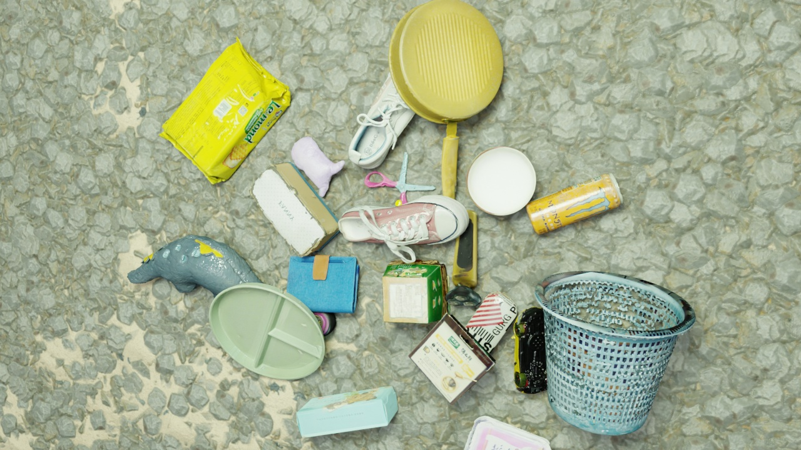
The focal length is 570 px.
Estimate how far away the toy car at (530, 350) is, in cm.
97.6
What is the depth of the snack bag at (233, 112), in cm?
107.9
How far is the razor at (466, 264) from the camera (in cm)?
99.1
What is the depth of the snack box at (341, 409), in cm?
105.7
